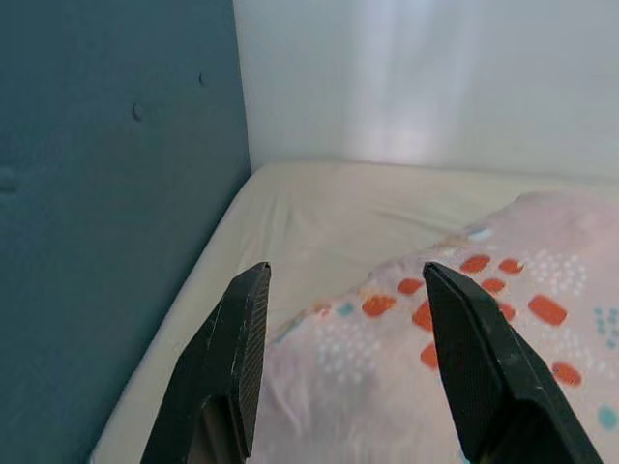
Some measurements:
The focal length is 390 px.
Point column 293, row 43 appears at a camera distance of 87.5 centimeters.
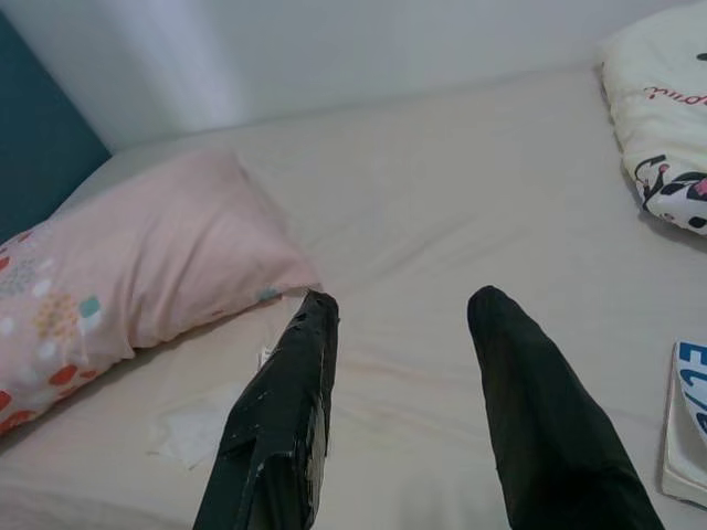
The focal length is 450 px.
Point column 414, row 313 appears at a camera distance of 56.8 centimeters.
